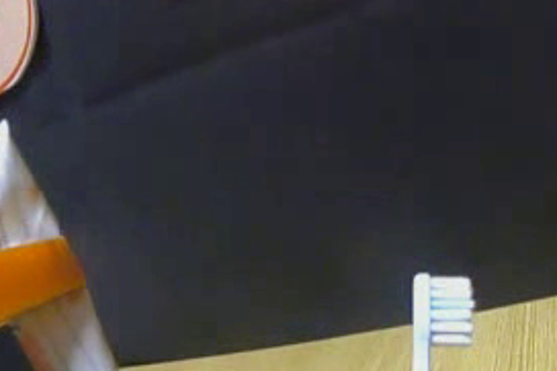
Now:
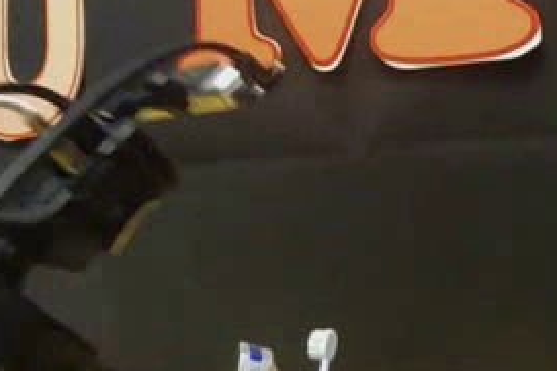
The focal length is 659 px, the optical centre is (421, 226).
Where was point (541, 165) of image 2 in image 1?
out of view
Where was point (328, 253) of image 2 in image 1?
[379, 118]
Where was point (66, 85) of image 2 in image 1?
[22, 21]
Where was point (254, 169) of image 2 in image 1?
[271, 52]
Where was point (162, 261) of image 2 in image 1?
[192, 184]
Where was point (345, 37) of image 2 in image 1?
out of view
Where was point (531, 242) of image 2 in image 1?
out of view
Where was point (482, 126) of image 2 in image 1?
out of view
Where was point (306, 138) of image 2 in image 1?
out of view
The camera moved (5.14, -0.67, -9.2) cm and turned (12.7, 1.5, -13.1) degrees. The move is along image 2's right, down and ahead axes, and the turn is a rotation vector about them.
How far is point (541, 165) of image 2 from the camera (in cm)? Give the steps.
Match in image 1: out of view, so can't triangulate
Depth: about 53.6 cm
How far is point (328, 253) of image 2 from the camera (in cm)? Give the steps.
Match in image 1: (379, 118)
Lens distortion: too large to triangulate
Depth: about 60.2 cm
